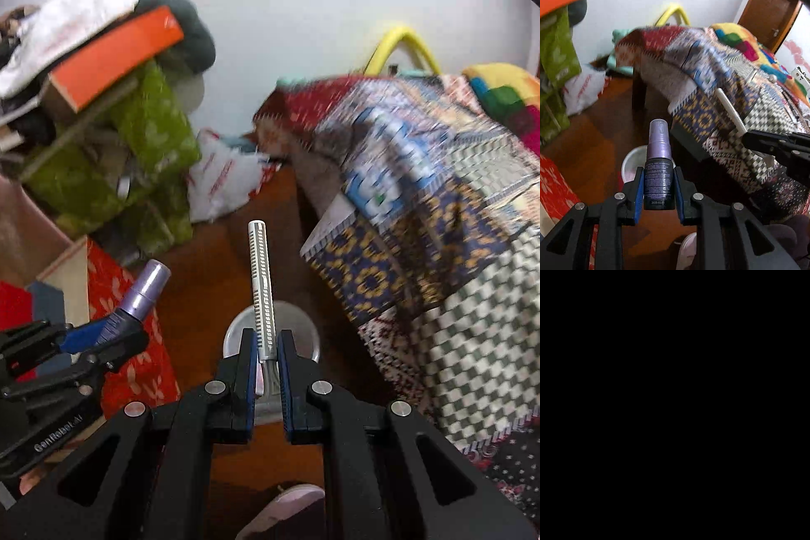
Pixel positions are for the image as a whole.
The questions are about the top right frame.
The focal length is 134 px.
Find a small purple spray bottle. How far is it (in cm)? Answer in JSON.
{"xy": [659, 171], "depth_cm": 10.2}
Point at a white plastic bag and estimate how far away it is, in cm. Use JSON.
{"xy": [583, 89], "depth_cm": 62.0}
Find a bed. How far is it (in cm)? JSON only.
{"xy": [735, 89], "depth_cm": 30.7}
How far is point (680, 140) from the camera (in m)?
0.705
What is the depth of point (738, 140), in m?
0.316
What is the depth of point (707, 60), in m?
0.287
